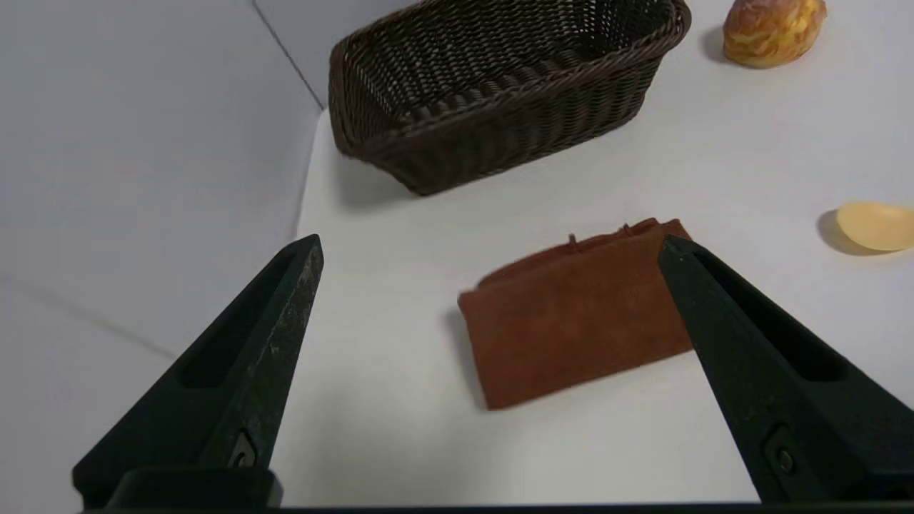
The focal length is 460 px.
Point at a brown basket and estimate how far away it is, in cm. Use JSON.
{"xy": [477, 83], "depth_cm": 52.2}
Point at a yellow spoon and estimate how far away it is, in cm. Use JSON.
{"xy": [877, 223], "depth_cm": 29.7}
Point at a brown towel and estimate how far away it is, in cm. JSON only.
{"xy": [573, 318], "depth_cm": 30.0}
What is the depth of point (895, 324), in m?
0.27
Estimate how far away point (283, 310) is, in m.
0.09
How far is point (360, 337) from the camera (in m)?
0.40
